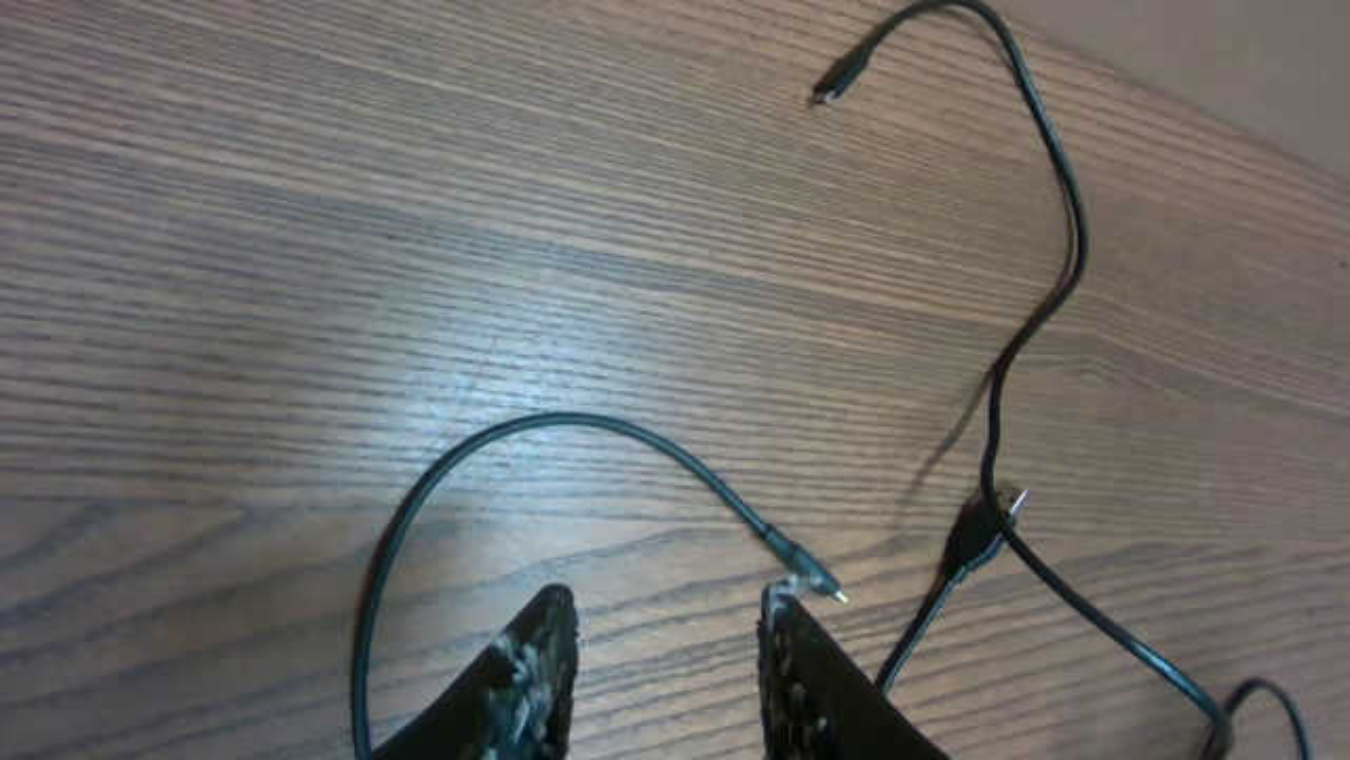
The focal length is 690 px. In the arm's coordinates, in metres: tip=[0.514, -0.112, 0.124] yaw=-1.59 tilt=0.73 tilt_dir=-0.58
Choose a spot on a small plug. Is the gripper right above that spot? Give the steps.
Small plug: pixel (794, 556)
Where the gripper would land: (491, 544)
Offset right in the picture ≈ 0.109 m
Offset up in the picture ≈ -0.008 m
Picture right, in the arm's axes = (cos(yaw), sin(yaw)) = (cos(-1.59), sin(-1.59)) = (-0.019, -1.000)
Picture up, in the arm's axes = (-sin(yaw), cos(yaw)) = (1.000, -0.019)
Move = offset right × picture right + offset up × picture up = 0.109 × (-0.019, -1.000) + (-0.008) × (1.000, -0.019) = (-0.010, -0.109) m
Goal = tip + move = (0.514, -0.112) + (-0.010, -0.109) = (0.504, -0.221) m
Distance to move = √((-0.010)² + (-0.109)²) = 0.109 m
Lined up (within 0.02 m)? 0.109 ≥ 0.02, so no
